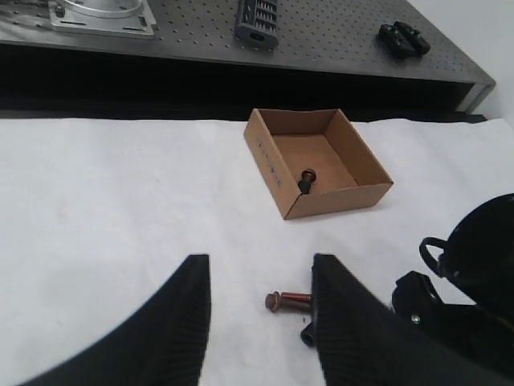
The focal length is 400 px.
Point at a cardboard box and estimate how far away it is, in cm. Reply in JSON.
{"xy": [268, 165], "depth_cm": 50.1}
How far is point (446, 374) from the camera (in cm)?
6.1
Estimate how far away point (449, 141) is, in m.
0.734
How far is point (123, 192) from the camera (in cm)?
43.1
